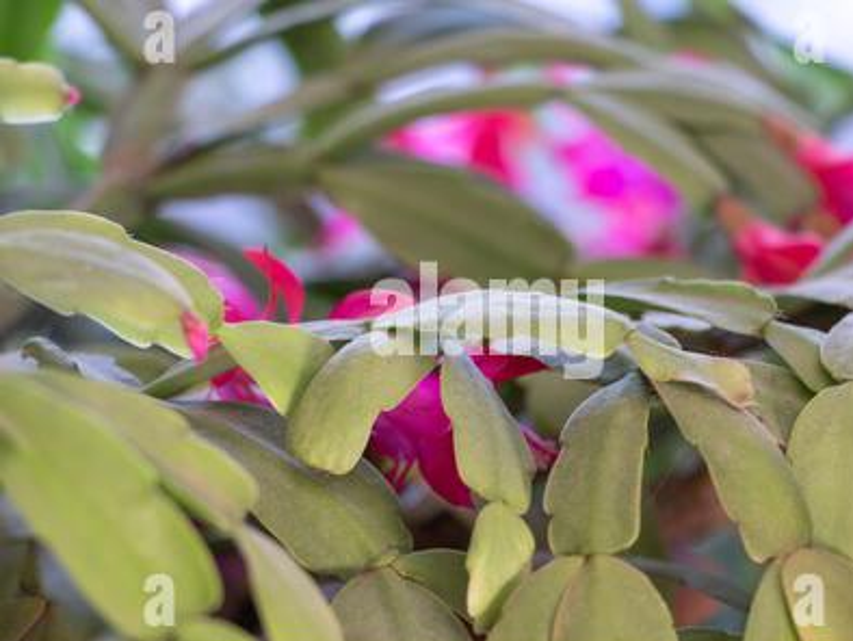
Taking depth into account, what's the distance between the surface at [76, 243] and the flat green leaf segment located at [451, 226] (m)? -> Around 0.17 metres.
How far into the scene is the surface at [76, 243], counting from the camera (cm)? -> That's 28 centimetres.
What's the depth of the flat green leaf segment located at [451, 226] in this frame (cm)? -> Its depth is about 44 centimetres.
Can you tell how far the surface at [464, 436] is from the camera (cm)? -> 29 centimetres.
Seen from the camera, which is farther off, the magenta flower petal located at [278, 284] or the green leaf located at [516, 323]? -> The magenta flower petal, it's more distant.
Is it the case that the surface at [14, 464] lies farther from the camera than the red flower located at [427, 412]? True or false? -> False
